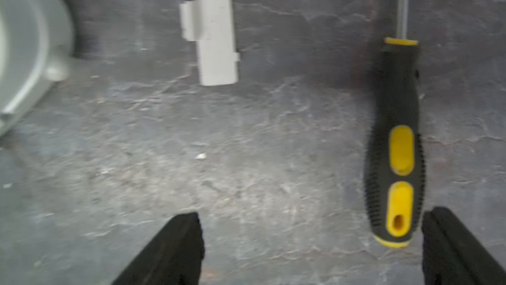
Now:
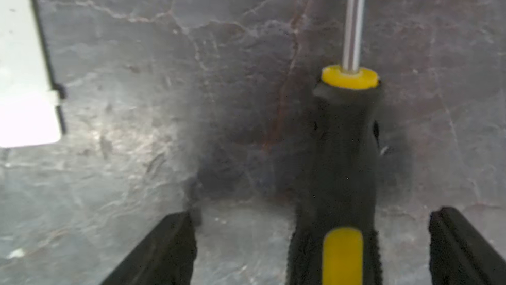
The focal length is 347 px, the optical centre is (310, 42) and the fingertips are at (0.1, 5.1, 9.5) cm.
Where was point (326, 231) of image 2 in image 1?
[391, 128]
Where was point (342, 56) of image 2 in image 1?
[396, 31]
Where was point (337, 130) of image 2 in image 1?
[395, 69]
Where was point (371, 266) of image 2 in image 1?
[418, 152]
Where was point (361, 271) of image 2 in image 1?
[413, 153]
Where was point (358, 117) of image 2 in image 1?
[407, 60]
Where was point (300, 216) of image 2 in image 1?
[373, 129]
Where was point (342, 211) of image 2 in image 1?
[400, 117]
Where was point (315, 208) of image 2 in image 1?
[383, 117]
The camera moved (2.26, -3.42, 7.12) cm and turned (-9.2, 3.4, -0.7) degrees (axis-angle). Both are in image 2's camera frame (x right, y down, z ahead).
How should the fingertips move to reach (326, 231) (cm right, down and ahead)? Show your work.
In image 1: (391, 128)
Lens distortion: small
Corrected for the turn = (391, 128) rotated by (9.2, -3.4, 0.7) degrees = (367, 71)
Parallax in y = 71 - 231 = -160 px
Pixels from centre = 71 - 42 = 29 px
Depth = (focal length · move down - pixels from centre · move ahead) / parallax = (347 · (-3.42) - 29 · 7.12) / (-160) = (-1186.74 - 206.48) / (-160) = -1393.22 / (-160) = 8.7 cm
Right of the camera ≈ 0.4 cm
Down from the camera ≈ 4.5 cm
From the fingertips = (right, down, depth) - fingertips = (0.4, 4.5, 8.7) - (0.1, 5.1, 9.5) = (0.3, -0.6, -0.8) cm
If I closed now, would that point be between the fingertips? yes
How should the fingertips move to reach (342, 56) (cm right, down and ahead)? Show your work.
In image 1: (396, 31)
Lens distortion: small
Corrected for the turn = (396, 31) rotated by (9.2, -3.4, 0.7) degrees = (376, -24)
Parallax in y = -24 - 56 = -80 px
Pixels from centre = -24 - 42 = -66 px
Depth = (focal length · move down - pixels from centre · move ahead) / parallax = (347 · (-3.42) - (-66) · 7.12) / (-80) = (-1186.74 - (-469.92)) / (-80) = -716.82 / (-80) = 9.0 cm
Right of the camera = (x - centre x) · depth / focal length = (342 - 310) · 9.0 / 347 = 0.8 cm
Down from the camera = (y - centre y) · depth / focal length = (56 - 42) · 9.0 / 347 = 0.4 cm
From the fingertips = (right, down, depth) - fingertips = (0.8, 0.4, 9.0) - (0.1, 5.1, 9.5) = (0.7, -4.7, -0.5) cm
If I closed now, would that point be between the fingertips? no
